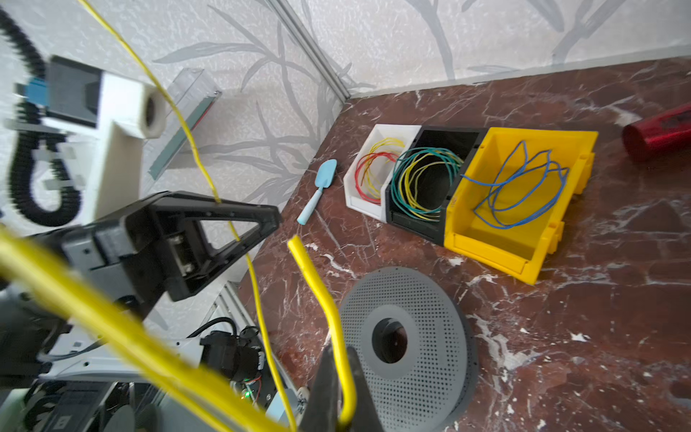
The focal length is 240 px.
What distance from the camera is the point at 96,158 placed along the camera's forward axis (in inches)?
5.53

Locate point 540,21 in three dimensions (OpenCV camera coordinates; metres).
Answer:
(0.355, -0.321, 0.424)

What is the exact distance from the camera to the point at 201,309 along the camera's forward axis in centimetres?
77.9

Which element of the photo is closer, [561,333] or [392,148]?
[561,333]

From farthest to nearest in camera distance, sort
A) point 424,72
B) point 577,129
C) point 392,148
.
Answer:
1. point 424,72
2. point 392,148
3. point 577,129

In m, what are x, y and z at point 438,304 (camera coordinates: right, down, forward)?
(0.135, 0.108, 0.322)

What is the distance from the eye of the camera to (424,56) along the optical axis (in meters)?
0.597

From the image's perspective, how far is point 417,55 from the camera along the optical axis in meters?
0.607

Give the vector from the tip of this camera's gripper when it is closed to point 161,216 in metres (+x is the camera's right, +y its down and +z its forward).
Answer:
(-0.112, -0.051, 0.063)

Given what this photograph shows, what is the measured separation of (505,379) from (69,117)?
0.463 metres

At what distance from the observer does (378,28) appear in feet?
1.977

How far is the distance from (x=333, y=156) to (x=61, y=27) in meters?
0.615

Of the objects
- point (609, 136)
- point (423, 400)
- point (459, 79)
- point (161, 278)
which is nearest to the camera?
point (161, 278)

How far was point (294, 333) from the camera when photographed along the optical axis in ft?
1.758

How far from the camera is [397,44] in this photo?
0.613 m

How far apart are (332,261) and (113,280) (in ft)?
1.474

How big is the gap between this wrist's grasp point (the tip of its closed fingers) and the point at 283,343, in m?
0.510

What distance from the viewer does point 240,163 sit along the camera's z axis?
74.2 cm

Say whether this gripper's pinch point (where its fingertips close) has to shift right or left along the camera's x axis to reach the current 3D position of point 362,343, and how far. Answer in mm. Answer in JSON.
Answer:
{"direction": "right", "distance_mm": 39}

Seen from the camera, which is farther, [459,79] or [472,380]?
[459,79]

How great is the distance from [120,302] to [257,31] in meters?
0.768

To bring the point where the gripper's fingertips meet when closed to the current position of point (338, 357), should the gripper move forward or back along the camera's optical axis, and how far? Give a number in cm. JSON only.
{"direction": "back", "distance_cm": 1.9}

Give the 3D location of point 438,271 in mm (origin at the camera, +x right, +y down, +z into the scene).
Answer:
(170, 85, 407)

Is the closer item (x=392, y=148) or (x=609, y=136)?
(x=609, y=136)

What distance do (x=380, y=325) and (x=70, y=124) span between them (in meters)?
0.378

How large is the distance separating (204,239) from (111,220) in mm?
63

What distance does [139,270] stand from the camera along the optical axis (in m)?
0.143
